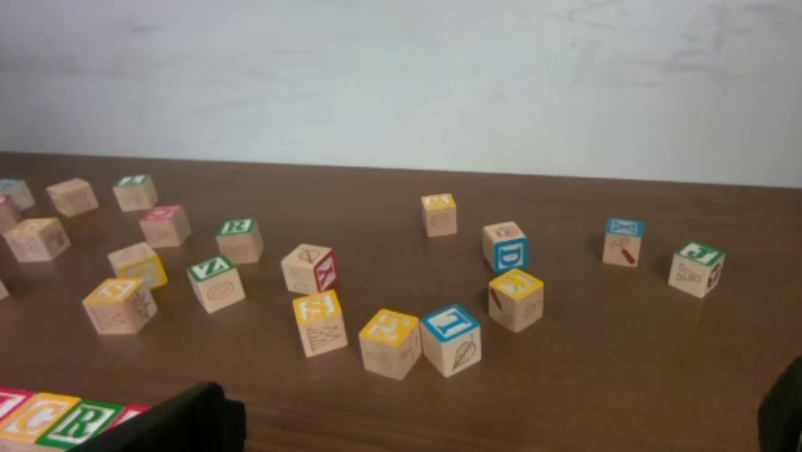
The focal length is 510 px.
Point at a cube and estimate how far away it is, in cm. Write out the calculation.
Position in the image: (452, 329)
Endpoints: (439, 310), (464, 367)
Apparent span = √((464 − 439)² + (367 − 310)²) = 62 px
Actual span ≈ 4.2 cm
Depth = focal length × actual span / apparent span = 510 × 4.2 / 62 = 34.5 cm
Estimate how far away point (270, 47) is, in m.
0.615
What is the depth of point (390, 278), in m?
0.443
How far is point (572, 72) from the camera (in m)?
0.568
